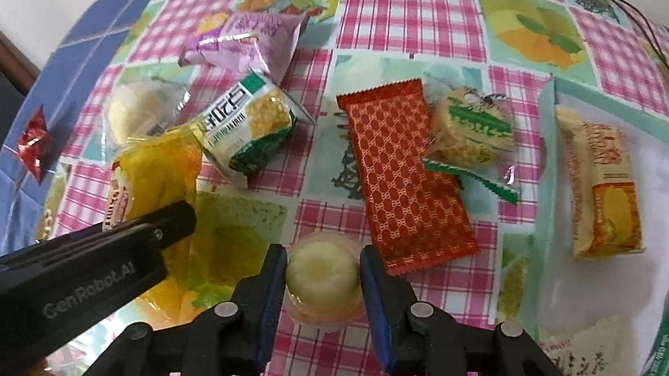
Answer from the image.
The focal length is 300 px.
**Question:** Plotting raw top-origin pixel (x, y) centers on a standard y-up chart, which point sits nearer the chart's bottom, the green-white cracker packet at x=246, y=124 or the red wafer packet at x=419, y=224? Return JSON.
**Answer:** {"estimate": "the green-white cracker packet"}

**Question:** If a scanner bar swept this photo starting at its right side, which would it pass over later, the green-white cracker packet at x=246, y=124 or the red wafer packet at x=419, y=224? Return JSON.
**Answer:** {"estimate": "the green-white cracker packet"}

**Question:** A speaker who always confuses left and right asks for 'the left one' of the red wafer packet at x=419, y=224 and the green-white cracker packet at x=246, y=124 in this picture. Which do they actually want, the red wafer packet at x=419, y=224 or the green-white cracker packet at x=246, y=124? Return JSON.
**Answer:** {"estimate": "the red wafer packet"}

**Question:** With a dark bar growing down from the image's top, would the green-white cracker packet at x=246, y=124 stay uncovered longer than the red wafer packet at x=419, y=224? Return JSON.
**Answer:** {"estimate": "no"}

